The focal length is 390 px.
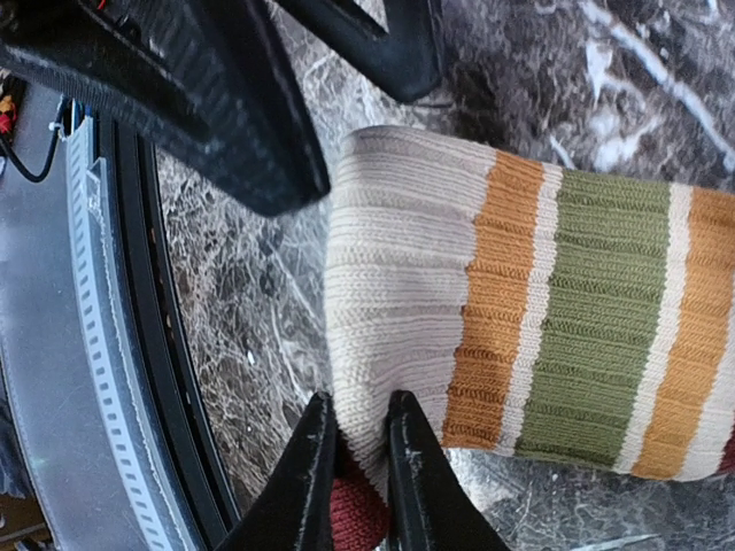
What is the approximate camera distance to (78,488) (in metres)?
0.28

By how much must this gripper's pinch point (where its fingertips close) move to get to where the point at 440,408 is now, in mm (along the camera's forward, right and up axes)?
(12, 20, -3)

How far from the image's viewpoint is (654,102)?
87 mm

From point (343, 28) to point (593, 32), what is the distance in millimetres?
84

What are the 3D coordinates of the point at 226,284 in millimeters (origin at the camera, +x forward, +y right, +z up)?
(167, -57, -3)

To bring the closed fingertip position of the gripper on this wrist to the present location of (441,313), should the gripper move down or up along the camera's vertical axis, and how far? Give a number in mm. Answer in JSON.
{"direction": "up", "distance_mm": 22}

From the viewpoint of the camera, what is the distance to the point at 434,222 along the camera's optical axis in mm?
84

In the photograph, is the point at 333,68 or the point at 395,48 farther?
the point at 333,68

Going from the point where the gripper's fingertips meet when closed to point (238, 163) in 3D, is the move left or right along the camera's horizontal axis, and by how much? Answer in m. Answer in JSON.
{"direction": "left", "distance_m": 0.017}

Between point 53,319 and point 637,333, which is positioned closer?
point 637,333

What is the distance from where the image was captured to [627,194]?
0.08 meters

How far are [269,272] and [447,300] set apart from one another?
0.286 feet

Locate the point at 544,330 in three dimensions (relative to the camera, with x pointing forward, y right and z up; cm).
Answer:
(9.1, 4.8, -1.4)

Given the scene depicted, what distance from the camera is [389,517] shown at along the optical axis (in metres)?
0.07

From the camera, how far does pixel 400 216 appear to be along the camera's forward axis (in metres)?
0.08

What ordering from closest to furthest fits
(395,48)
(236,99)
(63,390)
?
(236,99), (395,48), (63,390)

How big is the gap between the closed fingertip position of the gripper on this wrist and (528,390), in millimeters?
45

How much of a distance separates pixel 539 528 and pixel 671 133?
132 mm

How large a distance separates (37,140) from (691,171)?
20.84 inches

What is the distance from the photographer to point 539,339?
0.300ft

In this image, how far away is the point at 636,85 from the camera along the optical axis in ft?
0.29

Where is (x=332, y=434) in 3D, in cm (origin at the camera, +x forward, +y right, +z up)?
(6.7, -0.4, -2.8)

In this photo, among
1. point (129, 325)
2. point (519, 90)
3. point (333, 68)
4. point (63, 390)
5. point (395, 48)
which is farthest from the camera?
point (63, 390)

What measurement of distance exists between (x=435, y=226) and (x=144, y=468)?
0.24 meters

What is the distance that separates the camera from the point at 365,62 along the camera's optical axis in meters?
0.08

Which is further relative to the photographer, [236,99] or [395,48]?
[395,48]

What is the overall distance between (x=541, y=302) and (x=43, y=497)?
0.66m
